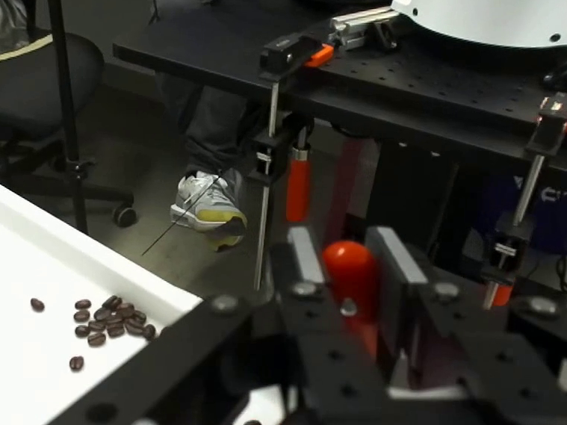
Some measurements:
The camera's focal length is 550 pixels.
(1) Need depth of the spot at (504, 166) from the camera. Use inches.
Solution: 16.4 inches.
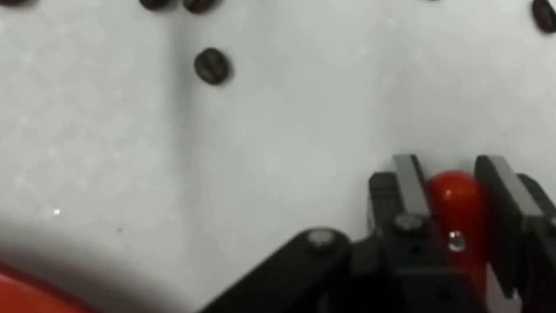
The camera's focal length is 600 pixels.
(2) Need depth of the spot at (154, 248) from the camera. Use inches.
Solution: 6.5 inches.
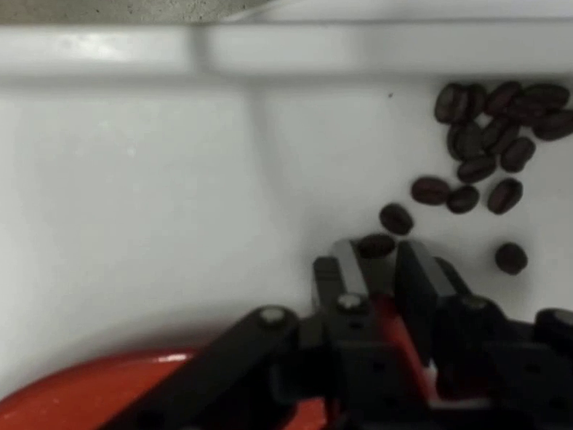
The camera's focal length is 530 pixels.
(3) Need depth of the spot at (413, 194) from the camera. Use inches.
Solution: 6.1 inches.
